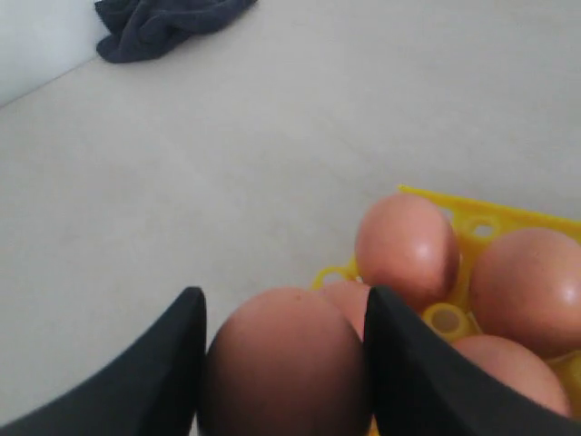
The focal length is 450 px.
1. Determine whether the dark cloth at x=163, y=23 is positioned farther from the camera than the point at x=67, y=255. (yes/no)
Yes.
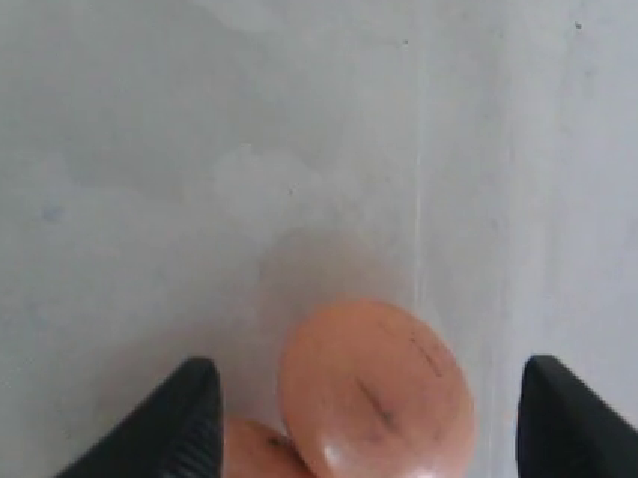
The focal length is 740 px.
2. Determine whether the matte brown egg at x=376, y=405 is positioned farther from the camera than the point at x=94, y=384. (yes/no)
No.
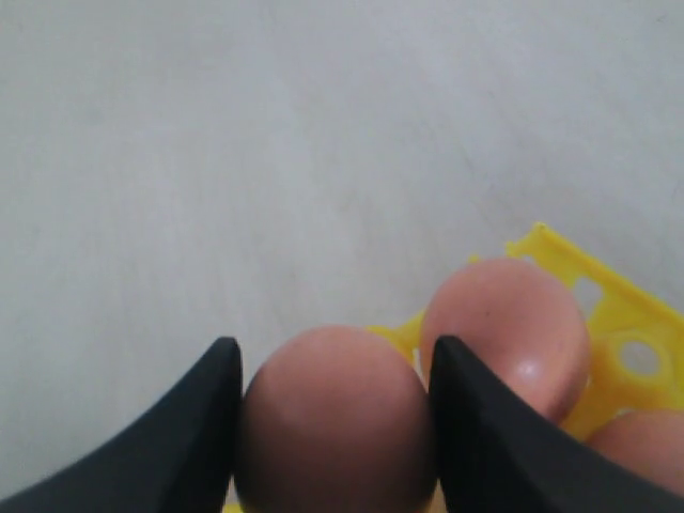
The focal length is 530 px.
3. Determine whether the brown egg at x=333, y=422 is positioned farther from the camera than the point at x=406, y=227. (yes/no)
No.
